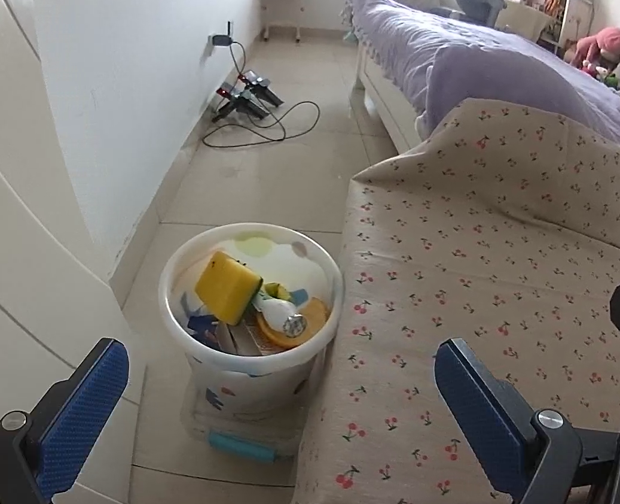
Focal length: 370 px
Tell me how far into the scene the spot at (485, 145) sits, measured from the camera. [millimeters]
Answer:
The spot at (485, 145) appears at a camera distance of 416 millimeters.
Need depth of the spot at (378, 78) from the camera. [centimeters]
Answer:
In camera coordinates, the spot at (378, 78) has a depth of 136.9 centimeters.
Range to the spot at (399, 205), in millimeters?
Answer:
The distance between the lens and the spot at (399, 205) is 455 millimeters.
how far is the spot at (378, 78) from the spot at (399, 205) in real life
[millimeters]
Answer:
Taking depth into account, the spot at (399, 205) and the spot at (378, 78) are 1134 millimeters apart.
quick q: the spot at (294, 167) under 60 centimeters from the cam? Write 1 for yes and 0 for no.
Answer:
0
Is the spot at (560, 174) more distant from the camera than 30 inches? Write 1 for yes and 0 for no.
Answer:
0
